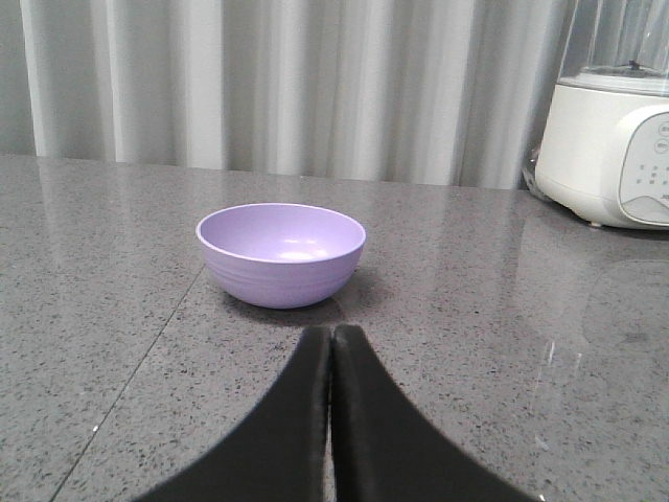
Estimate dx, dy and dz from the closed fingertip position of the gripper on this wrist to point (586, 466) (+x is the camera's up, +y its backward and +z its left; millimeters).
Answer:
(-92, -156, -132)

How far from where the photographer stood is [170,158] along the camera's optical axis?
866 mm

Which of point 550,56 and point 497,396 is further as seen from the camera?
point 550,56

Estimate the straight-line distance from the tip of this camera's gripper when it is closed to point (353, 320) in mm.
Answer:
285

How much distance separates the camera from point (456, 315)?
0.424 m

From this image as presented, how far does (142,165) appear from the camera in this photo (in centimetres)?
81.8

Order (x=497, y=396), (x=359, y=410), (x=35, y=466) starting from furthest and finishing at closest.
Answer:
(x=497, y=396), (x=35, y=466), (x=359, y=410)

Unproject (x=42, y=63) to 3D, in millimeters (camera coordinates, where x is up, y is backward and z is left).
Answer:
(259, -789, 440)

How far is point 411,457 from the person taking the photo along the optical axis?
69 mm

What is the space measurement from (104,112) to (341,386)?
0.868 metres

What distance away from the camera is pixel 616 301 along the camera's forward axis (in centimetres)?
46.7

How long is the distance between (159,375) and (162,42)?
0.632m

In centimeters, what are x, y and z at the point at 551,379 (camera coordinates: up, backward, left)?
(-9.6, -34.9, -14.4)

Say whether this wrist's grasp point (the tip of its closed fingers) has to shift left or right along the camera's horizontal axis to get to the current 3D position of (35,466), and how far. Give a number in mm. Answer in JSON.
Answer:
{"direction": "left", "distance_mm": 145}

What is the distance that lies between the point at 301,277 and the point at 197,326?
0.285 ft

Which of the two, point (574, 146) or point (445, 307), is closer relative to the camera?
point (445, 307)

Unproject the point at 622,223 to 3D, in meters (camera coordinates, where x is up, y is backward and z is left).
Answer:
(0.014, -0.635, -0.348)

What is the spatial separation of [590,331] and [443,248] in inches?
7.18

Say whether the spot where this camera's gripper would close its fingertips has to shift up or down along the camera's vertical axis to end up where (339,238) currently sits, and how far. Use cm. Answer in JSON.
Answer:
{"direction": "up", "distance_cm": 2.6}

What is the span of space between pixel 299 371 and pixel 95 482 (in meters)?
0.207

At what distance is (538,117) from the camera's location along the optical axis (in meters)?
0.800

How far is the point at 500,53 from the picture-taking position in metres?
0.798

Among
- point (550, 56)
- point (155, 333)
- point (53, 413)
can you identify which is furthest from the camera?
point (550, 56)

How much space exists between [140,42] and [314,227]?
0.505m

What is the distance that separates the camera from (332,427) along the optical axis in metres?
0.101

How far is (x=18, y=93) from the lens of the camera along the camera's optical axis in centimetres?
85.0
